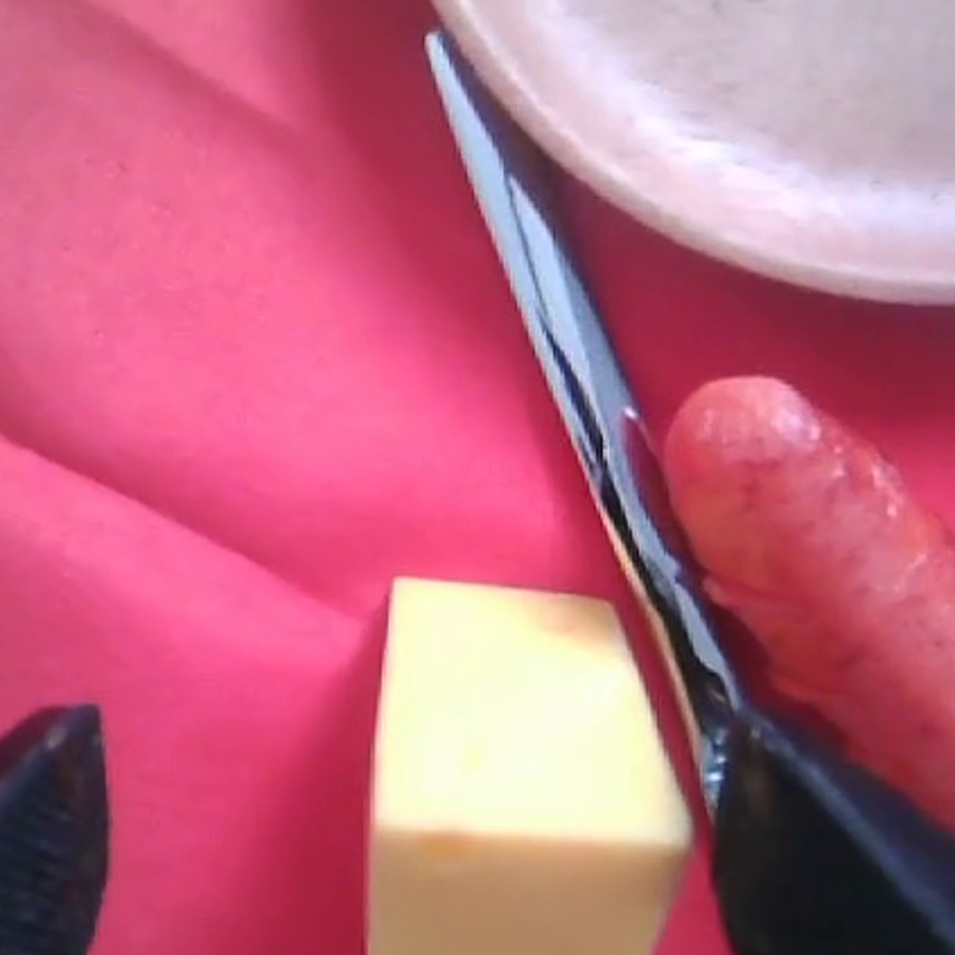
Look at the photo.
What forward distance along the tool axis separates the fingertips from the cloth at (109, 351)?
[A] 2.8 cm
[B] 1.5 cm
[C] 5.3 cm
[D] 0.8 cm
C
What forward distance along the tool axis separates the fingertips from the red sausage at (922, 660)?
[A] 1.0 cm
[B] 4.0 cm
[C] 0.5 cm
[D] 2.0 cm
D
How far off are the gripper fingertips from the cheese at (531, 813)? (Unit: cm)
1.2 cm.
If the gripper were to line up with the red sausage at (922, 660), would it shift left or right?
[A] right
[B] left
A
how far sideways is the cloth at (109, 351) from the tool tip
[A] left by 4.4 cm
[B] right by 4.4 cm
A
